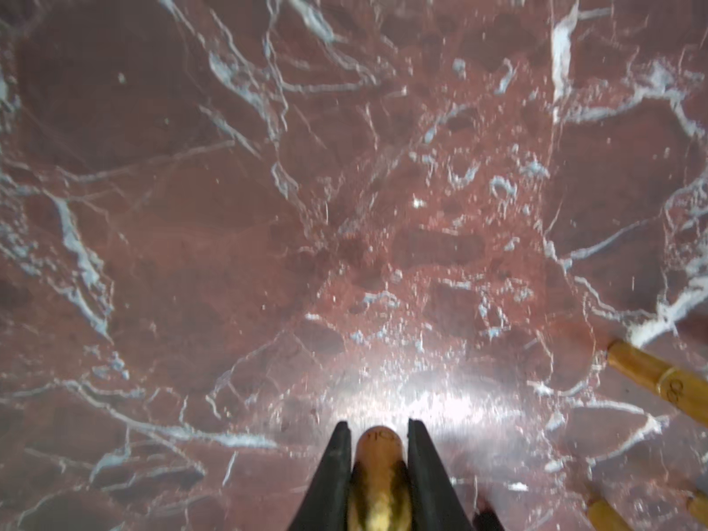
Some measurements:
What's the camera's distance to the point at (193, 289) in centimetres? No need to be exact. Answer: 16 cm.
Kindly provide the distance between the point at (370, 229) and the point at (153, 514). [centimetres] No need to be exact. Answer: 20 cm.
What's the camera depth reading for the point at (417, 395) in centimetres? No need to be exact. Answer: 18 cm.
